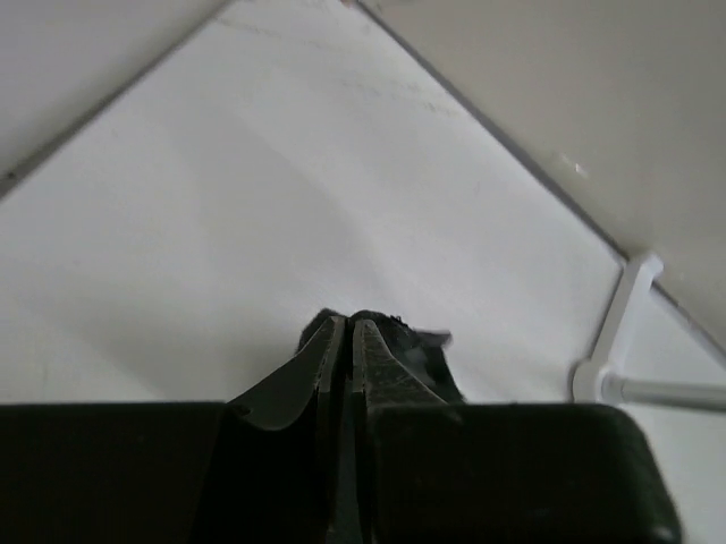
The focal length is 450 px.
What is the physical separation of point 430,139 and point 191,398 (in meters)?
0.334

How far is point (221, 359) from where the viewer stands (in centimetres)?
34.7

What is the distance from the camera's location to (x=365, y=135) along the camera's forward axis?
43.2 centimetres

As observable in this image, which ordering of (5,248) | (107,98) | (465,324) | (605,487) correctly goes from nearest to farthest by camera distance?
(605,487) → (5,248) → (107,98) → (465,324)

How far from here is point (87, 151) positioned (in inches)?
13.18

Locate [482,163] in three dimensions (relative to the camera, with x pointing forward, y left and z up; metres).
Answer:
(0.485, -0.128, 0.126)

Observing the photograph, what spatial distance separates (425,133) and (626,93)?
0.186 m

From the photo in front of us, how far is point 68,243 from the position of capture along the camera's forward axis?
32.0cm

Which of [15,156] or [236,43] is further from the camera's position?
[236,43]

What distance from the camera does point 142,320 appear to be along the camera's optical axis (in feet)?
1.082

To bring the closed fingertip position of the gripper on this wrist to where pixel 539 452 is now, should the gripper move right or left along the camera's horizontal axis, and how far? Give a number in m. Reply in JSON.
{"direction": "right", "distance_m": 0.018}

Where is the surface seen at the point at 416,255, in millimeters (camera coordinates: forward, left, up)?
(433, -49, 22)

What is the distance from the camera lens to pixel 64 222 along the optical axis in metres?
0.321

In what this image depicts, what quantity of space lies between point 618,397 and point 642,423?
11.0 cm

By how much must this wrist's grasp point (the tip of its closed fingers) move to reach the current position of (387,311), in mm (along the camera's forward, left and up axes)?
(261, -25, -14)

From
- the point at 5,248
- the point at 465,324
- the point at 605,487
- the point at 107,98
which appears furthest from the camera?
the point at 465,324

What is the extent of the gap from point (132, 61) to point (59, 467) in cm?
41.2

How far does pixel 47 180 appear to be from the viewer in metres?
0.321

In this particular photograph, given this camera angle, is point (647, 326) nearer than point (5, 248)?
No

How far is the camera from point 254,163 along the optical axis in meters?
0.384

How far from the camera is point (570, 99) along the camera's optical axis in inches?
16.86

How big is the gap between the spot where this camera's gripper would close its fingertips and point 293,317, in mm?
233

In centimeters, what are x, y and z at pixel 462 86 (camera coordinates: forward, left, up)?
(47.8, -10.4, 20.8)

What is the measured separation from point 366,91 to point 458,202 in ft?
0.478

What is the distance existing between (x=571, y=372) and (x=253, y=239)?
0.366 meters

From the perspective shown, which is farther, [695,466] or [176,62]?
[695,466]

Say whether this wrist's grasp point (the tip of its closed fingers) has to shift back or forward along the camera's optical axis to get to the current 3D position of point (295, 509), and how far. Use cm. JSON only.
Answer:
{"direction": "back", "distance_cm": 8.3}
